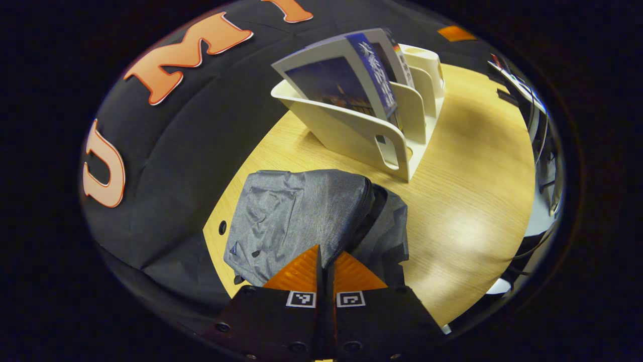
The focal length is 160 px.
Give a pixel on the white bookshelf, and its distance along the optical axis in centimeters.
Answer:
(361, 125), 17.4 centimeters

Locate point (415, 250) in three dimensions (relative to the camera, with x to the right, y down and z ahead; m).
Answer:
(0.147, 0.116, 0.196)

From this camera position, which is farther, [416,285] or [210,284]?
[210,284]

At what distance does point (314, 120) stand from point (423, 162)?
0.684ft

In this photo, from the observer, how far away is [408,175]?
0.22m

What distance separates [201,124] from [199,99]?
0.302 ft

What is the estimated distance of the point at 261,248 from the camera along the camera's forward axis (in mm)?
285

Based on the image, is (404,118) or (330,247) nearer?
(330,247)

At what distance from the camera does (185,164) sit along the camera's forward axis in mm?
376

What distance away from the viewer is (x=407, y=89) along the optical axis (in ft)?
0.52

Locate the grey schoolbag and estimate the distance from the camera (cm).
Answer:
(301,216), 25.4 cm

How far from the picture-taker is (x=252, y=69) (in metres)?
0.35

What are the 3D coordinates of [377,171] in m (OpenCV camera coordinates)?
(0.106, -0.027, 0.288)

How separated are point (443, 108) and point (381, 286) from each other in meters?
0.41

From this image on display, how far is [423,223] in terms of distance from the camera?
0.21m

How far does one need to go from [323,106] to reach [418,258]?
10.98 inches

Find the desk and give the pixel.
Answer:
[467,201]

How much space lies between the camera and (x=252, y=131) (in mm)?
512

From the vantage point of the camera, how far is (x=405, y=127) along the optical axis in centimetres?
24.1

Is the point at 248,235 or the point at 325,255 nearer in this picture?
the point at 325,255

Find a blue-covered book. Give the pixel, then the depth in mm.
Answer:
[346,75], 136 mm
